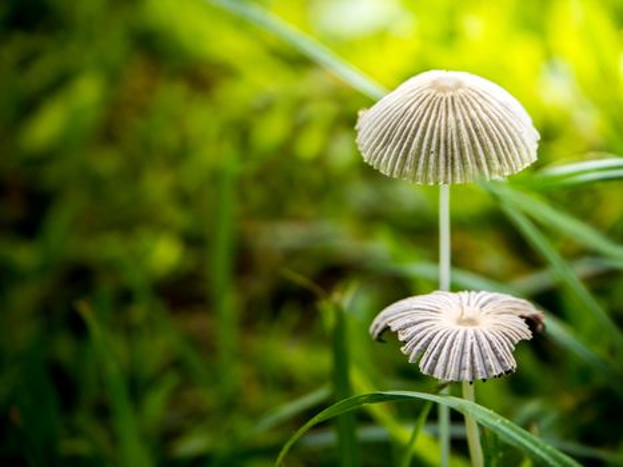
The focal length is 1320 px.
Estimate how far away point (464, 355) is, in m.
0.148
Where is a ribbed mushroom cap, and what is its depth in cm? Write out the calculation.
Pixel: (447, 130)
Endpoints: (356, 128), (536, 131)
Size in the image = sqrt((536 - 356)**2 + (131 - 128)**2) = 180 px
Physical size ~ 2.2 cm
Distance = focal length * physical size / size in the image = 1320 * 2.2 / 180 = 16.1 cm
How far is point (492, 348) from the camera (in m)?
0.149
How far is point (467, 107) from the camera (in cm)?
15.8
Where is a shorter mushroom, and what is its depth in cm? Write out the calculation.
Pixel: (460, 332)
Endpoints: (370, 330), (539, 328)
Size in the image = sqrt((539 - 370)**2 + (330 - 328)**2) = 169 px
Physical size ~ 2.0 cm
Distance = focal length * physical size / size in the image = 1320 * 2.0 / 169 = 15.6 cm
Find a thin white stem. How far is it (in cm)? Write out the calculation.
Pixel: (444, 238)
Endpoints: (444, 186), (444, 290)
Size in the image = 290 - 186 = 104 px
Physical size ~ 1.4 cm
Distance = focal length * physical size / size in the image = 1320 * 1.4 / 104 = 17.8 cm
